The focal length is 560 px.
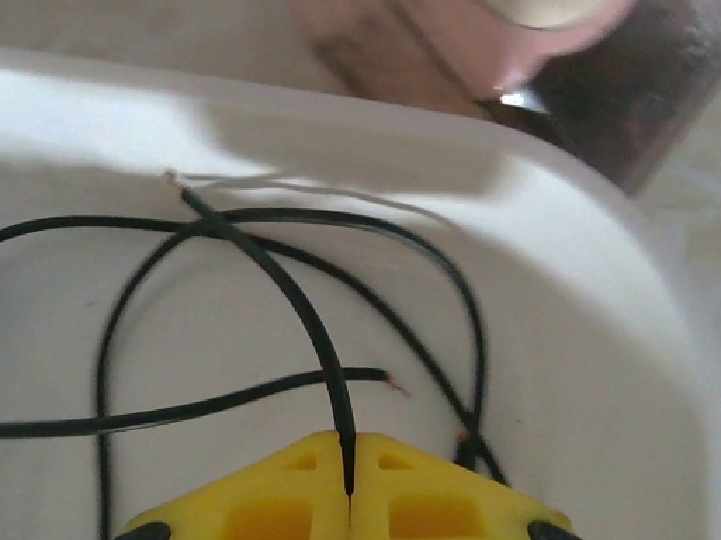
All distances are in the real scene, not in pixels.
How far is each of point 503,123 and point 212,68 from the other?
0.336ft

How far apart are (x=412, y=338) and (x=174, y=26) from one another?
0.120m

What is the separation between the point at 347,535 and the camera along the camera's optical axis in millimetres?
62

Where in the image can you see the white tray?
(621, 333)

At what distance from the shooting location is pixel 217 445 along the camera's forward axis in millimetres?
147

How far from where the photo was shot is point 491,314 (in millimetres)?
154

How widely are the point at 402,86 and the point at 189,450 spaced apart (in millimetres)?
107

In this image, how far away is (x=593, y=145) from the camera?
0.340 ft

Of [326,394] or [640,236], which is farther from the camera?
[326,394]

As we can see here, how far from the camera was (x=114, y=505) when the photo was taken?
14.3cm

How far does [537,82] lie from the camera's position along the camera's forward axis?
0.310 ft

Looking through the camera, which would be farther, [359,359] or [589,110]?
[359,359]

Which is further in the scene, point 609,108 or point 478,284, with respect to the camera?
point 478,284

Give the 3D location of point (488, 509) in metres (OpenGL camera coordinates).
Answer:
(0.015, -0.029, -0.068)

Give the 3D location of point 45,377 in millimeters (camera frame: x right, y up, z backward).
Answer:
(-86, -29, -148)

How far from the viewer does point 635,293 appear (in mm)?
100

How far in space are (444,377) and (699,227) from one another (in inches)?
3.33

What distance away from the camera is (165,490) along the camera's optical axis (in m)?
0.145
